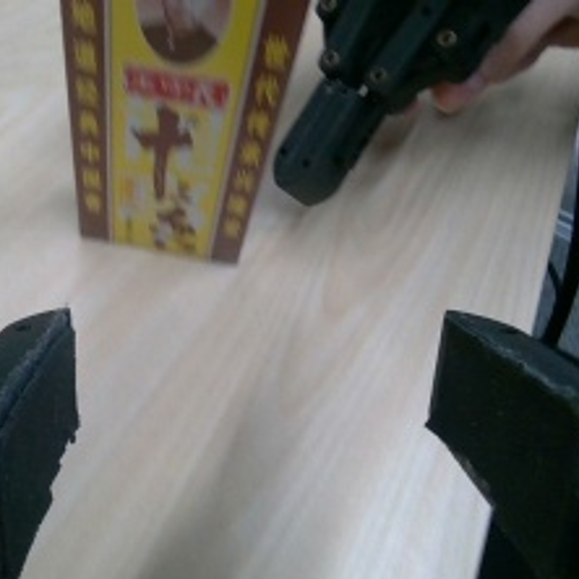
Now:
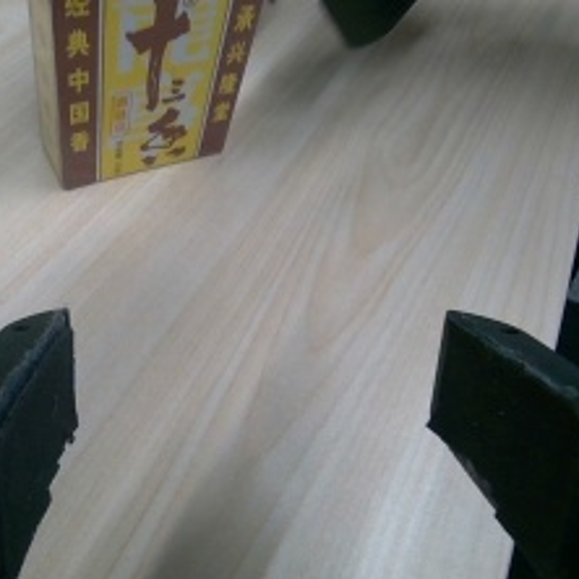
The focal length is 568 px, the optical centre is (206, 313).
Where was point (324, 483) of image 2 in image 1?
[293, 539]
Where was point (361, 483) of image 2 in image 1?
[328, 539]
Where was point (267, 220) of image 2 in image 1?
[245, 287]
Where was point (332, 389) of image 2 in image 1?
[302, 449]
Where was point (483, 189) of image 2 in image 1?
[450, 251]
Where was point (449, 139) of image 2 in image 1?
[419, 203]
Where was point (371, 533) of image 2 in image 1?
out of view
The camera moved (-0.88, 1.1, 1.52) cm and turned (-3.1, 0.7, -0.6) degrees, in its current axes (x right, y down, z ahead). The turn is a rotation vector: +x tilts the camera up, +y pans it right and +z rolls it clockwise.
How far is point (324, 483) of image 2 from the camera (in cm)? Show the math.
Match in image 1: (293, 539)
Lens distortion: small
With the camera's turn undone = (293, 539) rotated by (3.1, -0.7, 0.6) degrees = (282, 505)
Disparity in x = 282 - 324 = -42 px
Pixels from centre = 282 - 206 = 76 px
Depth = (focal length * move right - pixels from centre * move ahead) / disparity = (568 * (-0.88) - 76 * 1.52) / (-42) = (-499.84 - 115.52) / (-42) = -615.36 / (-42) = 14.7 cm
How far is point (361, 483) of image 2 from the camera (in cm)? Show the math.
Match in image 1: (328, 539)
Lens distortion: small
With the camera's turn undone = (328, 539) rotated by (3.1, -0.7, 0.6) degrees = (316, 505)
Disparity in x = 316 - 361 = -45 px
Pixels from centre = 316 - 206 = 110 px
Depth = (focal length * move right - pixels from centre * move ahead) / disparity = (568 * (-0.88) - 110 * 1.52) / (-45) = (-499.84 - 167.2) / (-45) = -667.04 / (-45) = 14.8 cm
